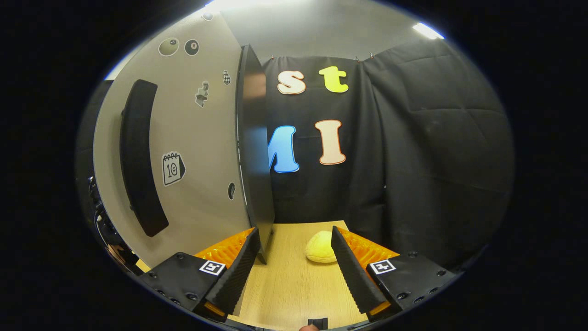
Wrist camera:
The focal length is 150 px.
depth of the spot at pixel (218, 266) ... 6.0 cm
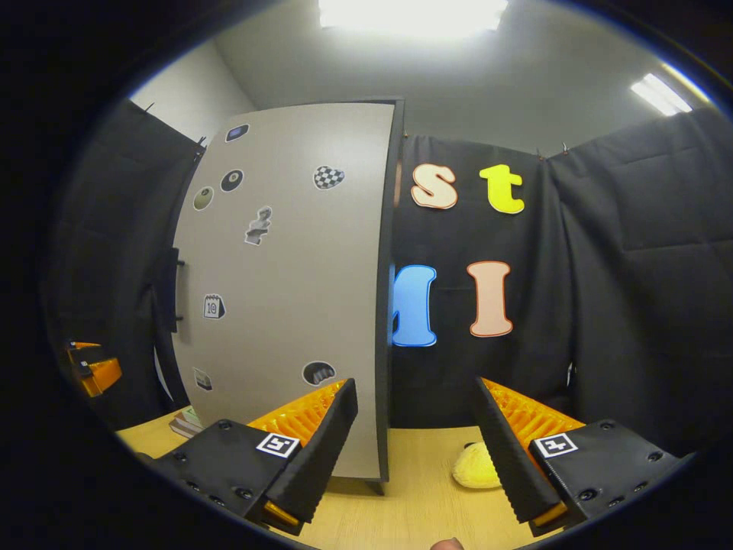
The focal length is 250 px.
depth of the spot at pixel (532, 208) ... 81.2 cm
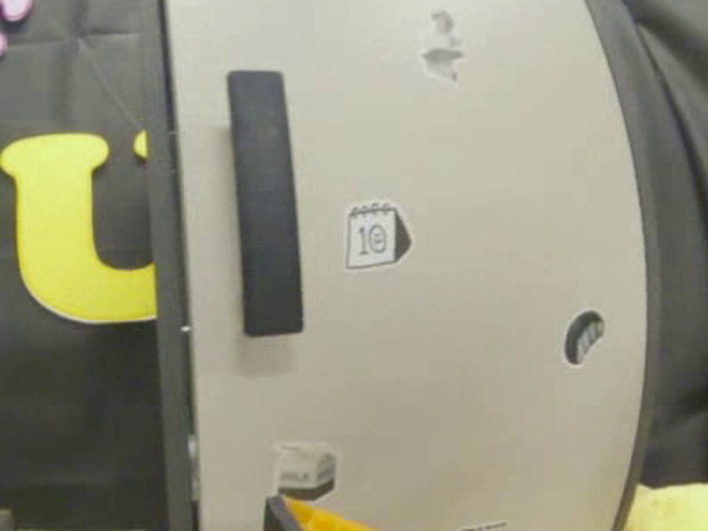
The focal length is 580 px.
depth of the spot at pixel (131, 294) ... 77.4 cm
